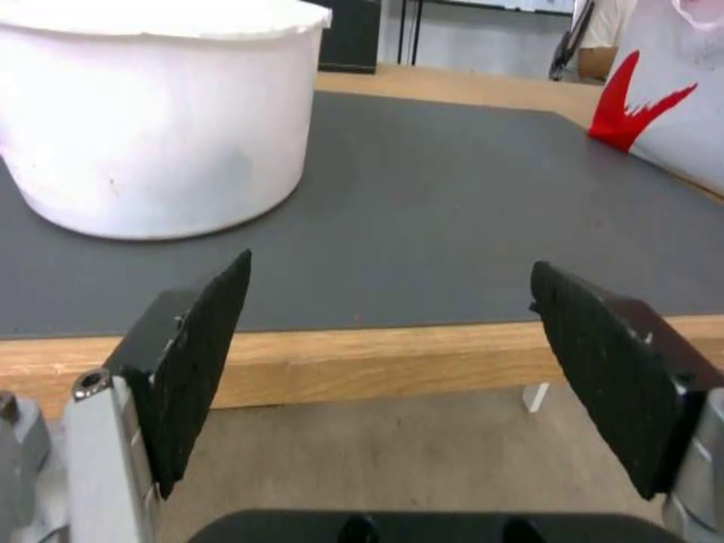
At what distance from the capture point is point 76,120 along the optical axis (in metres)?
0.172

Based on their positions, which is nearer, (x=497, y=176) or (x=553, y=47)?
(x=497, y=176)

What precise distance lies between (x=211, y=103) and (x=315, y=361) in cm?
11.1

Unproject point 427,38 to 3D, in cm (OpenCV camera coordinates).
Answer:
(53.2, -139.0, 287.7)

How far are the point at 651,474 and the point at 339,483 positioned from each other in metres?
0.963

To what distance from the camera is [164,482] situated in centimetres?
8.0

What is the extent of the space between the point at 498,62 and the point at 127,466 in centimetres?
345.3

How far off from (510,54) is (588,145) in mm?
2985

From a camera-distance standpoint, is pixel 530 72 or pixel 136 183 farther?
pixel 530 72

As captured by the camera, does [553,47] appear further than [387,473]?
Yes

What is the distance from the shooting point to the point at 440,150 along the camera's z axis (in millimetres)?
388

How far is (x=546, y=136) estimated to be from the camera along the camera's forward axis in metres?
0.469

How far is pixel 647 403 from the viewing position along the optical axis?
0.081m

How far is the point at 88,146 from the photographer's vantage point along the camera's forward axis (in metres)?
0.179

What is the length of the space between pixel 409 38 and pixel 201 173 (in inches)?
115.26

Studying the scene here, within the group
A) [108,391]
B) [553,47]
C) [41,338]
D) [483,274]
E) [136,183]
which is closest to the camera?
[108,391]

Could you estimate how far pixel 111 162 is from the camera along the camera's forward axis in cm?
18.5

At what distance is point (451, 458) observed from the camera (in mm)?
1039

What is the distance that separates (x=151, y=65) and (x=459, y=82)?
0.623 m

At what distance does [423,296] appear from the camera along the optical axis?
21.3 cm

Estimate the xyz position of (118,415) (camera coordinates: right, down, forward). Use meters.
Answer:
(-0.046, 0.020, 0.069)

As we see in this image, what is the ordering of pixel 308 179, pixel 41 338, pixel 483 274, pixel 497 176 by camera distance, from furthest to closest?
pixel 497 176
pixel 308 179
pixel 483 274
pixel 41 338

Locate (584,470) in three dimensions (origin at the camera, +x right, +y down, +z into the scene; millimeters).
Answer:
(649, 422, 1054)
